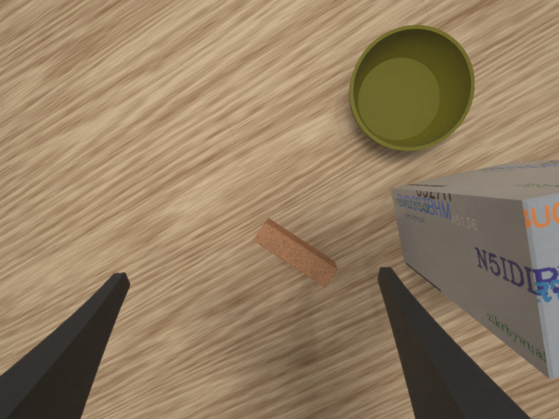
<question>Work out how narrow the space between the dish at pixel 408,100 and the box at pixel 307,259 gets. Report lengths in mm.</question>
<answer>80</answer>
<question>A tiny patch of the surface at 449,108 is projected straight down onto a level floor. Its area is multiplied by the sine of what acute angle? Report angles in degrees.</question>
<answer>23</answer>
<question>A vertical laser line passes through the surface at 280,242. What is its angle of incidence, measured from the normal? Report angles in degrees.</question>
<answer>0</answer>
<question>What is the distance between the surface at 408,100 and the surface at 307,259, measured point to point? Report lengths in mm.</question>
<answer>124</answer>
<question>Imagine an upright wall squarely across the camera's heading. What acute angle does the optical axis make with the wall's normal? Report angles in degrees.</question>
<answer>83</answer>
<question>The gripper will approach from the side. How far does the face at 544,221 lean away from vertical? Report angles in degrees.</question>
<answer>90</answer>
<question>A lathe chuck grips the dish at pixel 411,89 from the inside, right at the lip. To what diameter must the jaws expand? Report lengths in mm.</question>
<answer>67</answer>
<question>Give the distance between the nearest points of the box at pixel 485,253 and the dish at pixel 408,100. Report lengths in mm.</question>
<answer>21</answer>
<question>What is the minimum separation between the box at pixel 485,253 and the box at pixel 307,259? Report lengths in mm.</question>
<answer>48</answer>
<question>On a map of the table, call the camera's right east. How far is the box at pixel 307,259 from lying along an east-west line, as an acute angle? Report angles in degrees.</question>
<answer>33</answer>
